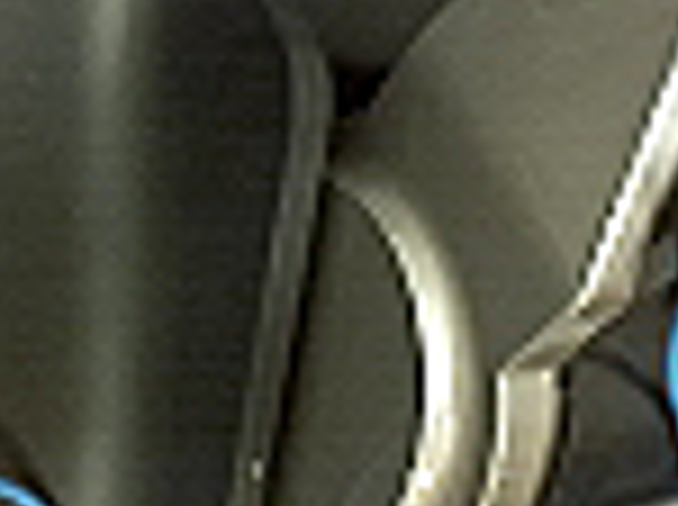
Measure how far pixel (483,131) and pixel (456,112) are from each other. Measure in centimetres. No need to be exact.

About 1 centimetre.

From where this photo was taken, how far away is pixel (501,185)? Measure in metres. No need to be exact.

About 0.17 metres.

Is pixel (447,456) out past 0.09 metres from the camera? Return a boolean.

True

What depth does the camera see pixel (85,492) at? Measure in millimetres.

About 209 millimetres.

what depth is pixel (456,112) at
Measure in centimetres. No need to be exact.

About 18 centimetres.

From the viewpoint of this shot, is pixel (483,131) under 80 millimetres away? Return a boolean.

False

